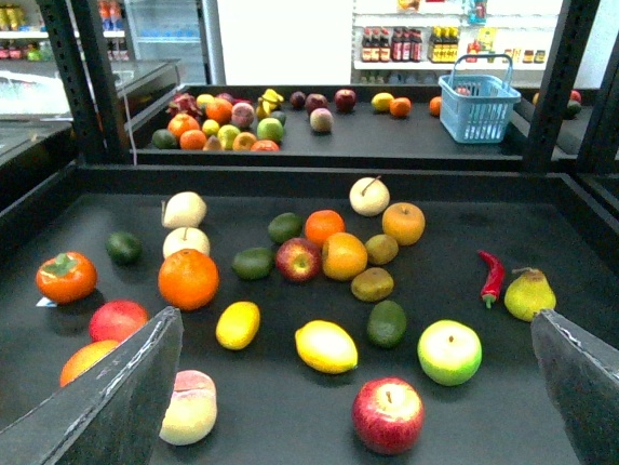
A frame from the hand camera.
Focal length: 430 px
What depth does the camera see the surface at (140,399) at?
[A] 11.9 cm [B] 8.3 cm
[B] 8.3 cm
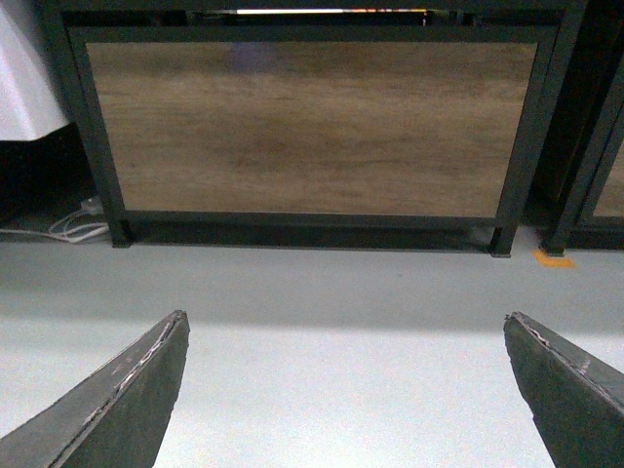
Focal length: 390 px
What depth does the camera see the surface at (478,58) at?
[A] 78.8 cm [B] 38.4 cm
[A] 78.8 cm
